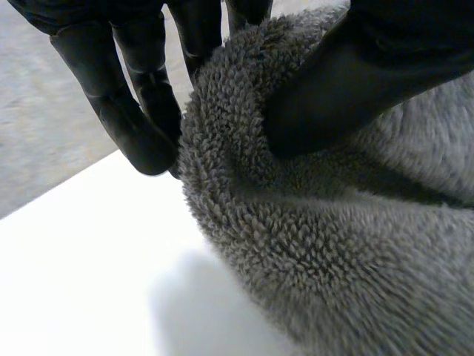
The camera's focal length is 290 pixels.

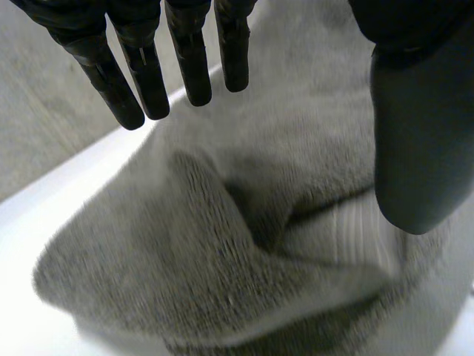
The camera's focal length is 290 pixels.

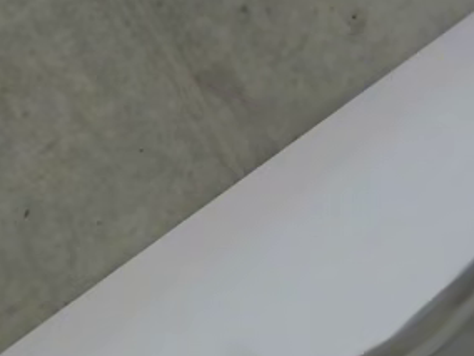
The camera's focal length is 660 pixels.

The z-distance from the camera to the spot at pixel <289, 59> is 73.1 cm.
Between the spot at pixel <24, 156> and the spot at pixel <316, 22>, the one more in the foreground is the spot at pixel <24, 156>.
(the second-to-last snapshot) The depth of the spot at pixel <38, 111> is 58.5 cm.
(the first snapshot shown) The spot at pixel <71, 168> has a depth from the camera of 51.2 cm.
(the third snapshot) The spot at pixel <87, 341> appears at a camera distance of 52.6 cm.
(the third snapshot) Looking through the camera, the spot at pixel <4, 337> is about 63.5 cm away.
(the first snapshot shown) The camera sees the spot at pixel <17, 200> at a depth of 47.5 cm.
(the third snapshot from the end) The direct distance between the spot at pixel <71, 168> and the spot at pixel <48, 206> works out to 10.2 cm.
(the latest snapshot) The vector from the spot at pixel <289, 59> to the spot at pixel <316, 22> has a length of 5.3 cm.
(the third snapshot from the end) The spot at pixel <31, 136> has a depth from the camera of 46.7 cm.
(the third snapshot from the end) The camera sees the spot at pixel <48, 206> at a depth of 43.2 cm.
